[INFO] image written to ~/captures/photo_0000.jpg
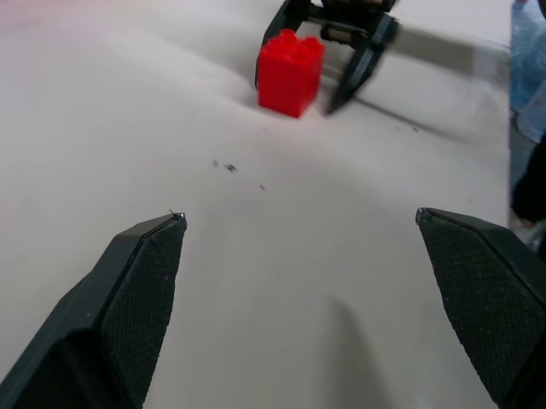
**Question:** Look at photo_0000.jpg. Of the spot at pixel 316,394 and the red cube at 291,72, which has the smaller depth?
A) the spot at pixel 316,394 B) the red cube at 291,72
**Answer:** A

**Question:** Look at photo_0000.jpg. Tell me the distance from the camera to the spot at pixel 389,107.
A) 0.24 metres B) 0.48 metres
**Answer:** A

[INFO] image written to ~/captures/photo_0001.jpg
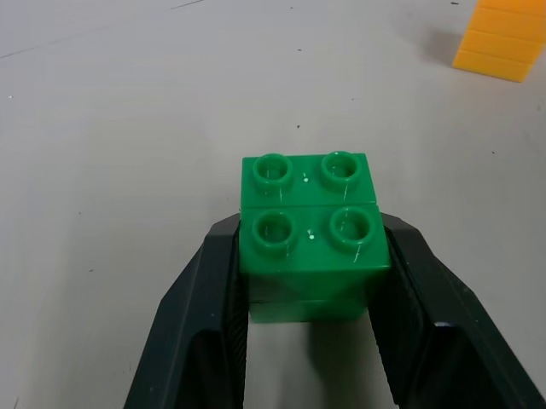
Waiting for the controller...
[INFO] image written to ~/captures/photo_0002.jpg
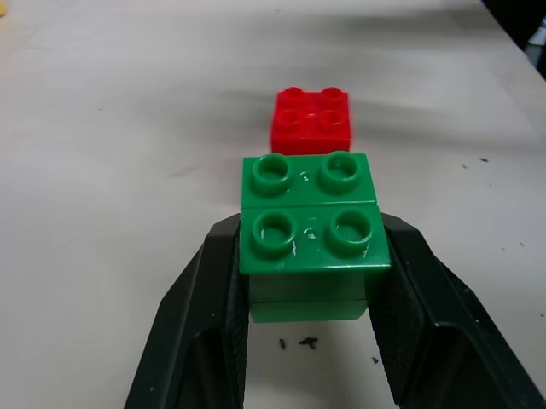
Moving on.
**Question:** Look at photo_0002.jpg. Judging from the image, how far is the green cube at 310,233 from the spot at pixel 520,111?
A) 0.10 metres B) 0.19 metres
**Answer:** B

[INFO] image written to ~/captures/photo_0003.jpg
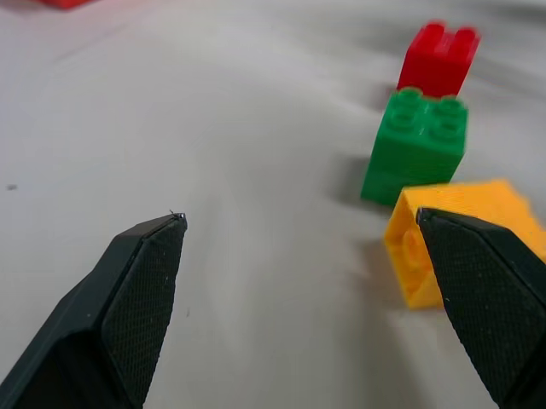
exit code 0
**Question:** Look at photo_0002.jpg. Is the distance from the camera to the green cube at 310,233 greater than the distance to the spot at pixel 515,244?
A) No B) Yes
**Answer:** A

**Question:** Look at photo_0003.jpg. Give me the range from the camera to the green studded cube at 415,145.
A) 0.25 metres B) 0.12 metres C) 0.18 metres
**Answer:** B

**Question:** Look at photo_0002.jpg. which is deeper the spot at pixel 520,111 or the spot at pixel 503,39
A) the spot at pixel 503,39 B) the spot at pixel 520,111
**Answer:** A

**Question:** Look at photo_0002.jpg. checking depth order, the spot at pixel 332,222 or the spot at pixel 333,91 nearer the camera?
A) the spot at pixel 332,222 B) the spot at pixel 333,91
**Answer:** A

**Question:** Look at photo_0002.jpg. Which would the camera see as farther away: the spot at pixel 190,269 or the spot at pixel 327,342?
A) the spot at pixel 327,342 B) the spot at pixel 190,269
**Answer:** A

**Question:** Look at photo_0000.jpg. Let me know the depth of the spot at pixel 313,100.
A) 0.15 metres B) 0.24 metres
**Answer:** B

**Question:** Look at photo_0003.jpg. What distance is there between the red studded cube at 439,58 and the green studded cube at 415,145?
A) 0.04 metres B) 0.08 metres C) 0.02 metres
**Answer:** B

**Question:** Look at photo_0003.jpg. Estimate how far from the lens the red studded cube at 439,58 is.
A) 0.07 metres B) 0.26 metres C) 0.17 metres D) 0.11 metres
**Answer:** C

